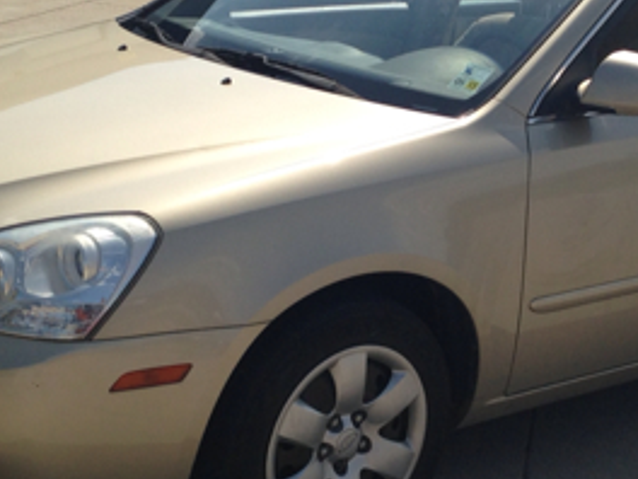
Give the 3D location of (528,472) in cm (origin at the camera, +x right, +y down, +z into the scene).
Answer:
(63, 70, 416)

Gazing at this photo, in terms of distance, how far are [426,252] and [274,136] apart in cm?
46

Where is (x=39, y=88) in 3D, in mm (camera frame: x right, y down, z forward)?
(-745, -403, 3786)

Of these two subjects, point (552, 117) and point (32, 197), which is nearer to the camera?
point (32, 197)

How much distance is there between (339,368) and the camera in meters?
3.28

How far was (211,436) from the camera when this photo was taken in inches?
125

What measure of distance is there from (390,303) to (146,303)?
2.21ft

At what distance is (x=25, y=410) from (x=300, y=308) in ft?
2.22

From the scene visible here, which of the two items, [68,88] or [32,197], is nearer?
[32,197]

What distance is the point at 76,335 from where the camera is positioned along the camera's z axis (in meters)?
2.92

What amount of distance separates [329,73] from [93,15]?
29.6ft

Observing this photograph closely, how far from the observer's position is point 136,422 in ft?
9.84

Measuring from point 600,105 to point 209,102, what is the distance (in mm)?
1006

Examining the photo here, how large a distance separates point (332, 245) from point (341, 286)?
0.55ft

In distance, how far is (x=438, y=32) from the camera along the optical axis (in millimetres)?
3970

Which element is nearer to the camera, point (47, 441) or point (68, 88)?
point (47, 441)

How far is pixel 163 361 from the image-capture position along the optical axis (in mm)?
2985

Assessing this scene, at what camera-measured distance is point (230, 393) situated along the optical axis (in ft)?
10.4

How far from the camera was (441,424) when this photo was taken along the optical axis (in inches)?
141

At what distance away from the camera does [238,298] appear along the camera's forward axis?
3046mm

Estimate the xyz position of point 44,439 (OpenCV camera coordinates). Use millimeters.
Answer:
(-568, 414, 2925)
